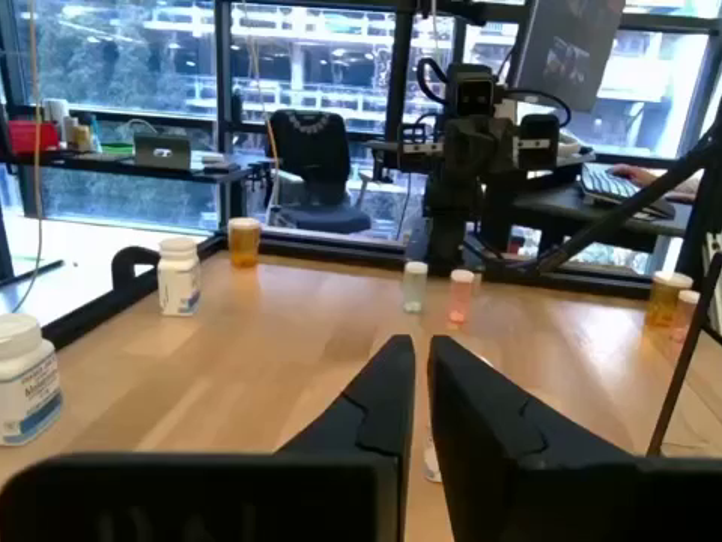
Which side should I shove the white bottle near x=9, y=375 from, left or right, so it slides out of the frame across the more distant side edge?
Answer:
left
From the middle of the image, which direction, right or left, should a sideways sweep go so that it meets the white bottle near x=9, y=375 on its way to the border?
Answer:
left
